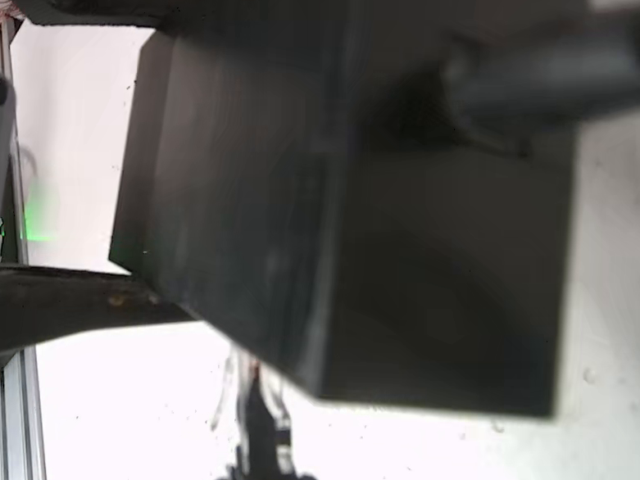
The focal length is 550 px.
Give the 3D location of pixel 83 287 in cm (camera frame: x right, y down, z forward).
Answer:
(-4.8, 0.9, 10.8)

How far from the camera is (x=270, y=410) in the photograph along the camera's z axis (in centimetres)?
8.9

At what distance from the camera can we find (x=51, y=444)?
0.325 metres

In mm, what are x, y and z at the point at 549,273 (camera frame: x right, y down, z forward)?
(22, 3, 57)

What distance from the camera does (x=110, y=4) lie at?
14.5 centimetres

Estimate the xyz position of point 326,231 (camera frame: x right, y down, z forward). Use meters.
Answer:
(0.000, -0.001, 0.048)

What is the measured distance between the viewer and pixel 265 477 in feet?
0.291

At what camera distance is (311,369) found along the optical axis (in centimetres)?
4.8

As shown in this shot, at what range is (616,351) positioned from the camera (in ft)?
0.518

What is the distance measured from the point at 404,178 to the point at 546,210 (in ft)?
0.053

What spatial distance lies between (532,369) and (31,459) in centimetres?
36.1

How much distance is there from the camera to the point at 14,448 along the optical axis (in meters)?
0.351

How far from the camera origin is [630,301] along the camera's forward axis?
158mm

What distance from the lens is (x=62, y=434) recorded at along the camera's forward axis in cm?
31.8
